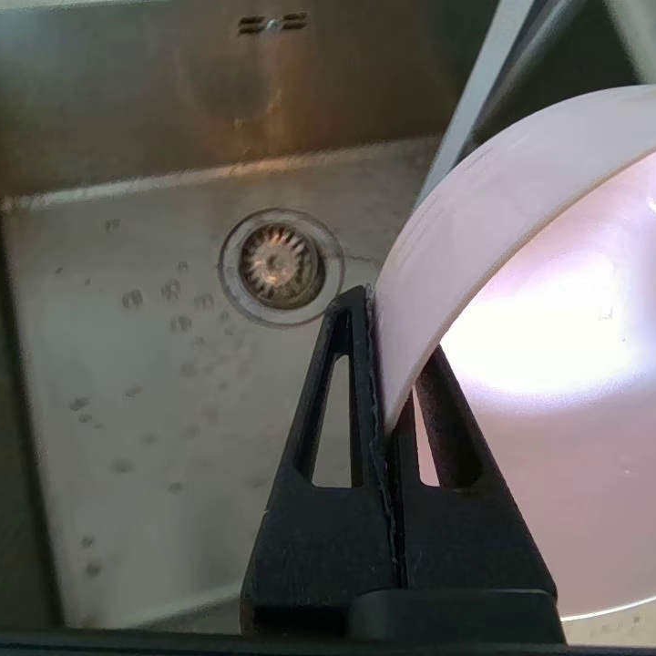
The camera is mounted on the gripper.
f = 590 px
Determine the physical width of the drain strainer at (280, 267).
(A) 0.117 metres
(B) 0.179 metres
(A)
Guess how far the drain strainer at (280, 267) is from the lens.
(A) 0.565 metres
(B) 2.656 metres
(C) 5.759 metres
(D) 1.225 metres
(A)
